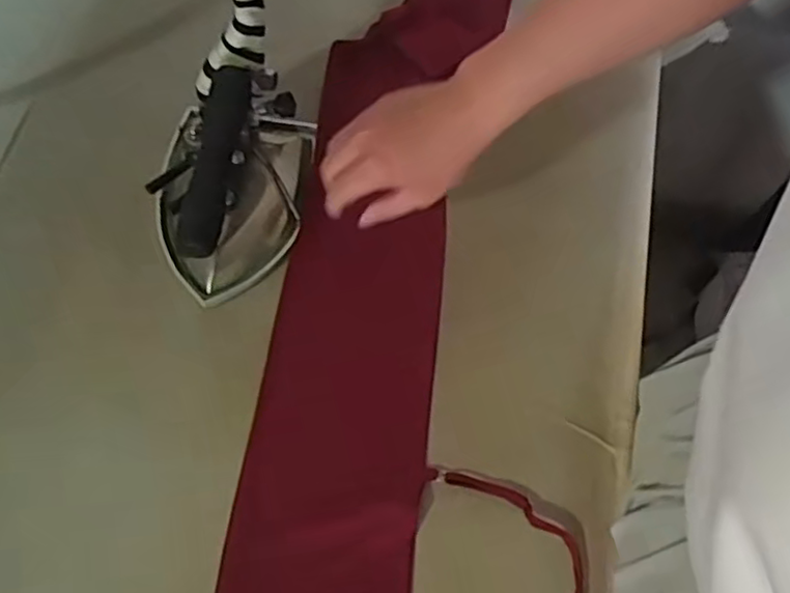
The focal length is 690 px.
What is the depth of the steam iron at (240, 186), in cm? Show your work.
Opposite edges: (290, 93), (184, 285)
Real size across the line of sight: about 19.8 cm
Size in the image = sqrt((290 - 184)^2 + (285 - 93)^2) = 219 px
Depth = focal length * real size / size in the image = 690 * 19.8 / 219 = 62.4 cm
